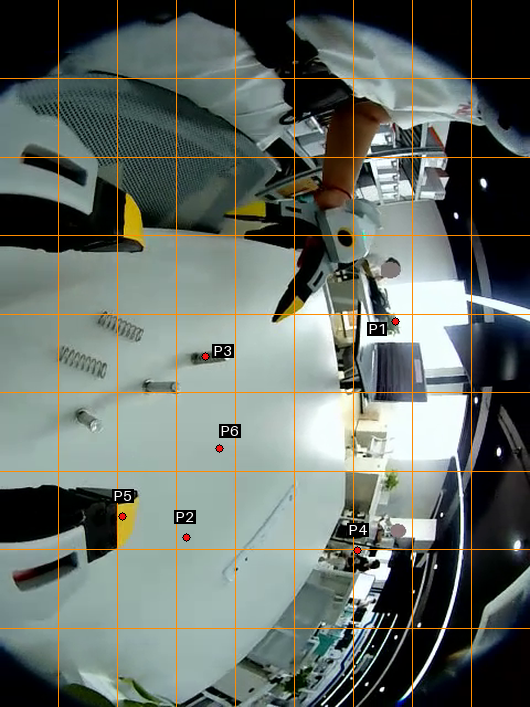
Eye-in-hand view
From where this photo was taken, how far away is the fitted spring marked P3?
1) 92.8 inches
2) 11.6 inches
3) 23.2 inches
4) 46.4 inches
2
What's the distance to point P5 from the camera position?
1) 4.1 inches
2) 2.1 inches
1
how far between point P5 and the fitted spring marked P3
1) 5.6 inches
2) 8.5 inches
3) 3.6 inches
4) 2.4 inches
2
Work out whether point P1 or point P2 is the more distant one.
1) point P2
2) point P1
2
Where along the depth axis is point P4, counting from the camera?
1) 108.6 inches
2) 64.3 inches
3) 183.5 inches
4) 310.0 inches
1
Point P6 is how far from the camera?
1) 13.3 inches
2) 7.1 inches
1
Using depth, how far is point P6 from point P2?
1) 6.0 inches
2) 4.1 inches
1
